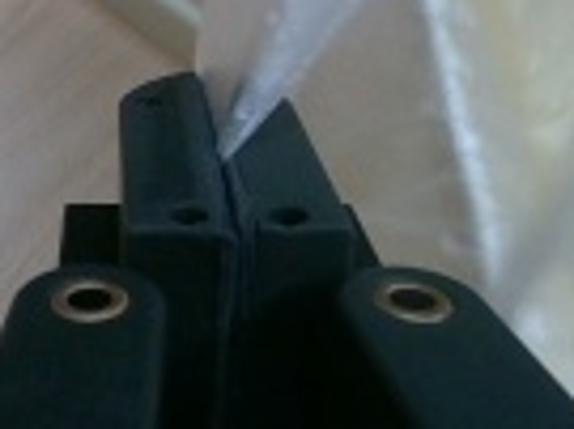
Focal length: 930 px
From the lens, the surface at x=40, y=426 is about 60mm away.
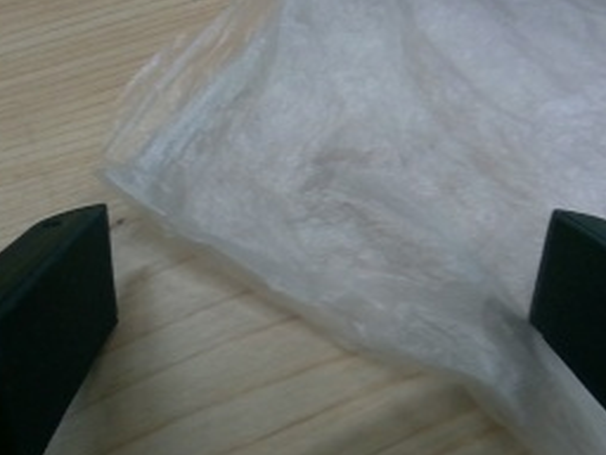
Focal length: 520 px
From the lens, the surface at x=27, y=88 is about 122mm away.
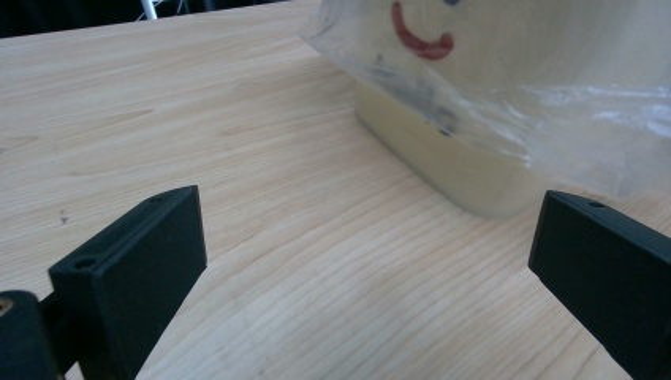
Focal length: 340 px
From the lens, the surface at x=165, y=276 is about 73mm away.
